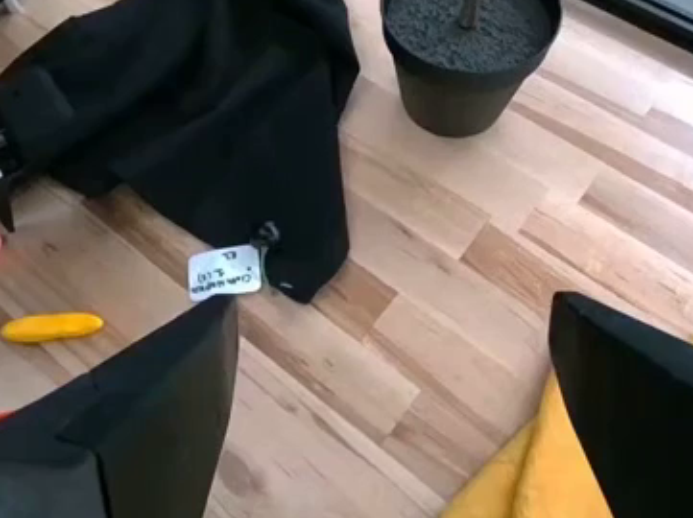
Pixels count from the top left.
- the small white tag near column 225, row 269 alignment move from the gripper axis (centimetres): left by 9.2, then down by 13.4
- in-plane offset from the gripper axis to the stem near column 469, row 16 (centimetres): right by 7.5, then up by 3.2
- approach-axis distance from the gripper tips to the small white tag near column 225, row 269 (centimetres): 29.7
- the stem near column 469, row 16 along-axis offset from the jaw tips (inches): 13.5
